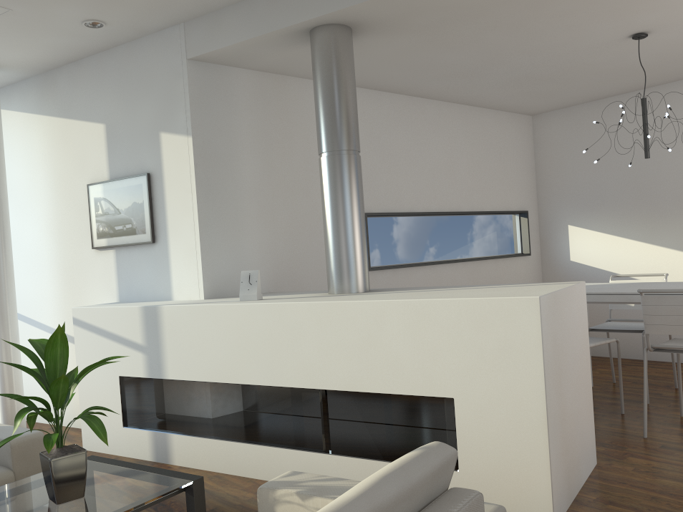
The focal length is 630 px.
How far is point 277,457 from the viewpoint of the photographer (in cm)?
295

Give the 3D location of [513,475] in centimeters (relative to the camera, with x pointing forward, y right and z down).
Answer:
(234, 64, 82)

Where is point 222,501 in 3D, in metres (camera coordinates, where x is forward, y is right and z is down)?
(2.77, -0.52, 1.08)

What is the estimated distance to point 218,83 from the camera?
3727mm

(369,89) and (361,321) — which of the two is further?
(369,89)

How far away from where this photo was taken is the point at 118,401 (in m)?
3.56

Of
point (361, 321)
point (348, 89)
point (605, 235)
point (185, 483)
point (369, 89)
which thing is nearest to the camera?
point (185, 483)

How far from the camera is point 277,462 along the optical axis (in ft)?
9.69

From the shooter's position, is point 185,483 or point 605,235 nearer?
point 185,483

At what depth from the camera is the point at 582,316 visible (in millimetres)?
2802

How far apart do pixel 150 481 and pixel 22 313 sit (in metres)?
2.86

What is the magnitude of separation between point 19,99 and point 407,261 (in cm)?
299

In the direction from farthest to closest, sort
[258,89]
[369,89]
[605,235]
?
[605,235]
[369,89]
[258,89]

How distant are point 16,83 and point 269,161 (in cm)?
201

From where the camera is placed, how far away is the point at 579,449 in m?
2.63

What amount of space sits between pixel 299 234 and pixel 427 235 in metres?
1.32

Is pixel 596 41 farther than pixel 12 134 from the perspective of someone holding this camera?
No

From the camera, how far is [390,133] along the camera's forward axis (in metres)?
4.64

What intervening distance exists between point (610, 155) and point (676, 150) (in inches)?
21.0

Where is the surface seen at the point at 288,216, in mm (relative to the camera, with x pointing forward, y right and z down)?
(4010, -331, -248)

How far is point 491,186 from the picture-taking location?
5.41 meters

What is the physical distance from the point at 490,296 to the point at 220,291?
5.82 ft

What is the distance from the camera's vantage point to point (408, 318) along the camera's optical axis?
2551mm
